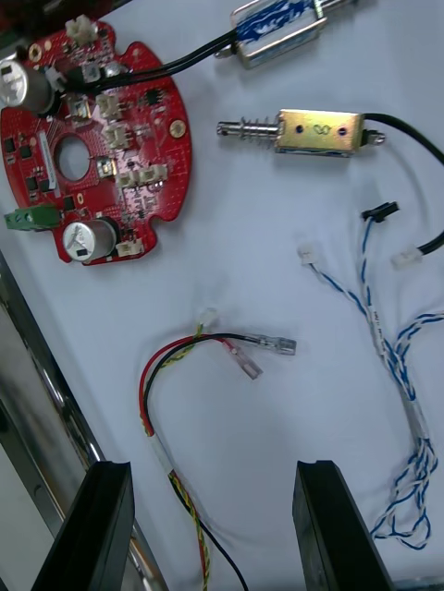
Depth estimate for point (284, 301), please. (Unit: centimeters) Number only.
16.0
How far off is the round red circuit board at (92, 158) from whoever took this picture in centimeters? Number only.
14.7
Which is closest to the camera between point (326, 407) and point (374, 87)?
point (374, 87)
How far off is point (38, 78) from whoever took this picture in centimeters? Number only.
13.6
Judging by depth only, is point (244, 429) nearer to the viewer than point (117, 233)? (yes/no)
No.
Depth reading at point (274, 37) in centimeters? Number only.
12.5
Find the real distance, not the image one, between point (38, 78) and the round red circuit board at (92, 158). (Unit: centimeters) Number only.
3.3
